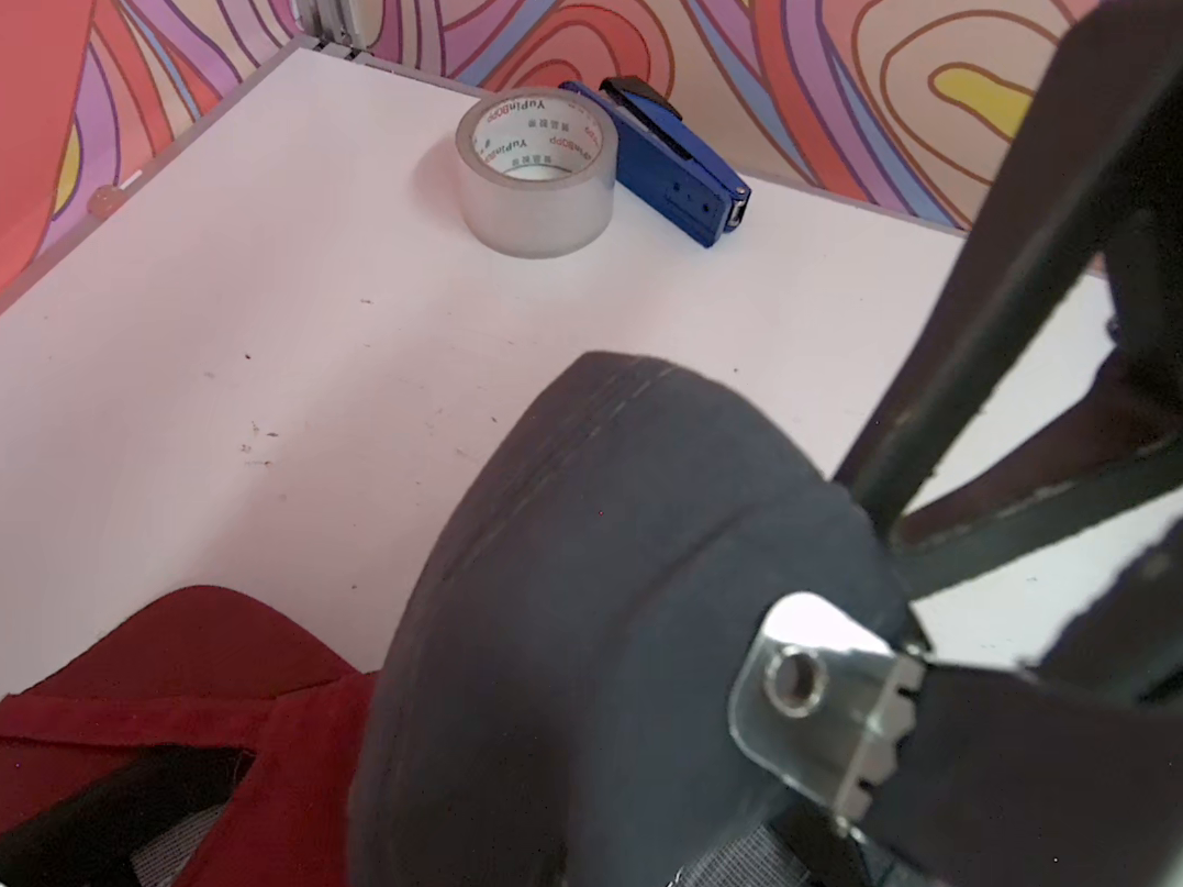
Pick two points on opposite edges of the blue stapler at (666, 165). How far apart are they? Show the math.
Real size ≈ 12.5 cm
Edge pixels: (596, 92), (730, 232)
Size in pixels = √((730 - 596)² + (232 - 92)²) = 194 px
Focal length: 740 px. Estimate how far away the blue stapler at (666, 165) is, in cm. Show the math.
Distance = focal length · real size / size in pixels = 740 · 12.5 / 194 = 47.7 cm
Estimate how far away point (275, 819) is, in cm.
24.1
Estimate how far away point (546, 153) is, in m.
0.465
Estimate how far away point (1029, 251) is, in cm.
9.6
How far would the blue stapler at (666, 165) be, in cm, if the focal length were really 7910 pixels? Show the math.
Distance = focal length · real size / size in pixels = 7910 · 12.5 / 194 = 509.7 cm
